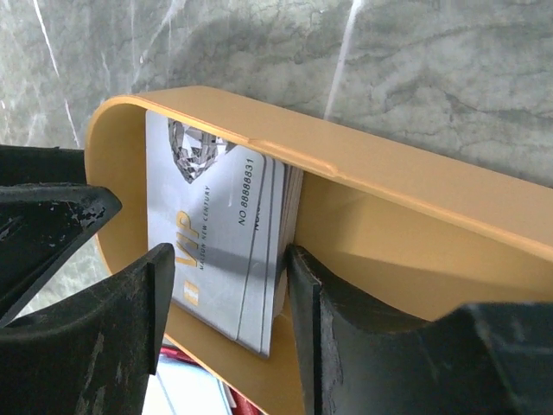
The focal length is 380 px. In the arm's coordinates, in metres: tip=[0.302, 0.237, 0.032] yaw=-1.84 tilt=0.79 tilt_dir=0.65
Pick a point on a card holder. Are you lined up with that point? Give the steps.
Card holder: pixel (443, 233)
Where the gripper would land, going straight down: (230, 252)
Error right in the image ~ 0.069 m
Error up in the image ~ 0.023 m
Image right, in the arm's axes = (cos(yaw), sin(yaw)) = (cos(-1.84), sin(-1.84)) = (-0.266, -0.964)
Image up, in the arm's axes = (-sin(yaw), cos(yaw)) = (0.964, -0.266)
Move = error right * image right + error up * image up = 0.069 * (-0.266, -0.964) + 0.023 * (0.964, -0.266) = (0.004, -0.073) m
New position = tip + move = (0.302, 0.237) + (0.004, -0.073) = (0.306, 0.164) m
Length of the move = sqrt(0.004**2 + (-0.073)**2) = 0.073 m
Lined up (within 0.02 m)? 0.073 >= 0.02, so no
